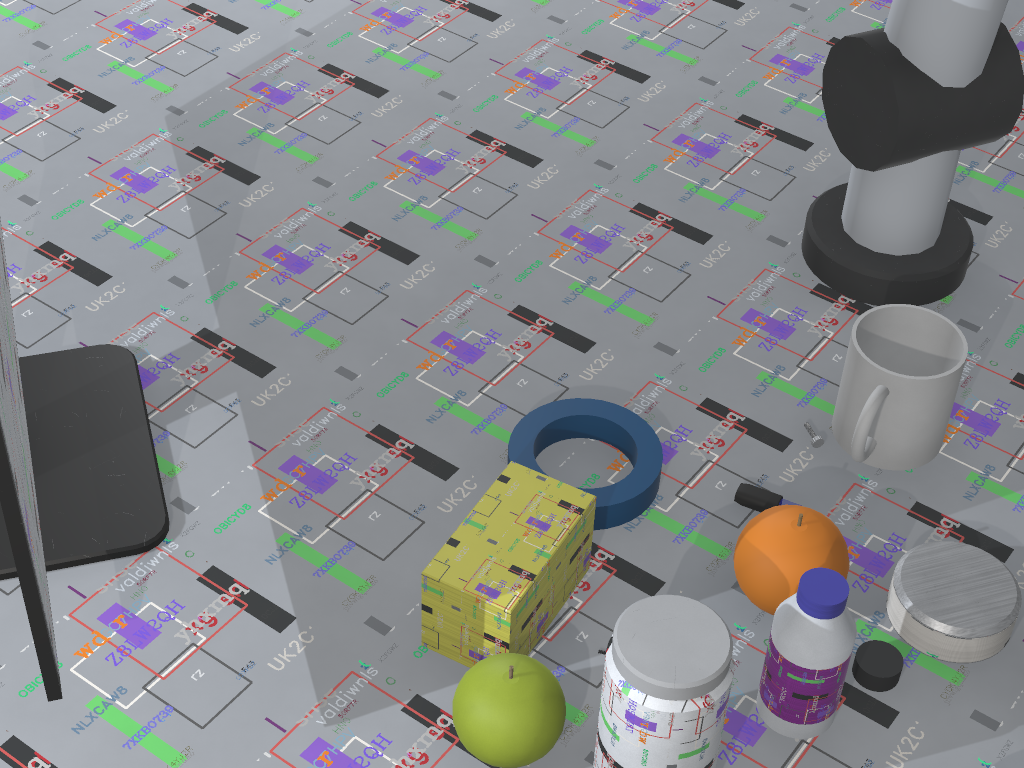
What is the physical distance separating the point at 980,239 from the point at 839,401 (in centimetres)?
29.6

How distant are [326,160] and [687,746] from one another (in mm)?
739

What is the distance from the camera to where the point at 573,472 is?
126.7 centimetres

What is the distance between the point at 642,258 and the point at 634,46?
0.339m

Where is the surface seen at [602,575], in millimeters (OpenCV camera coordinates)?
(63, 133, 1193)

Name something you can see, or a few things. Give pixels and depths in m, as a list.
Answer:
- bottle (807,656): 1.043 m
- cap (877,666): 1.123 m

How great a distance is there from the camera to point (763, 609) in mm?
1154

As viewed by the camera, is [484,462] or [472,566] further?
[484,462]

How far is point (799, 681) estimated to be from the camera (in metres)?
1.060

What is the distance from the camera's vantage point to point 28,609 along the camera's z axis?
0.913 metres

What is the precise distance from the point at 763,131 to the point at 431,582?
27.09 inches

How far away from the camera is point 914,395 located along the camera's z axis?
4.031ft

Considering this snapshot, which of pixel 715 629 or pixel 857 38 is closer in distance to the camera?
pixel 715 629

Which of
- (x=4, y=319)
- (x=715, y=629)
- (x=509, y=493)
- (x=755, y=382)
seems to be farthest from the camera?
(x=755, y=382)

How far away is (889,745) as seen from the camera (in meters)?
1.096

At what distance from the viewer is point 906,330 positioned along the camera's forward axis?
129.2cm

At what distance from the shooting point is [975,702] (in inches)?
44.23

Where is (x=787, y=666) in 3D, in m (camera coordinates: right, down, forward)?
(0.169, 0.173, 1.058)
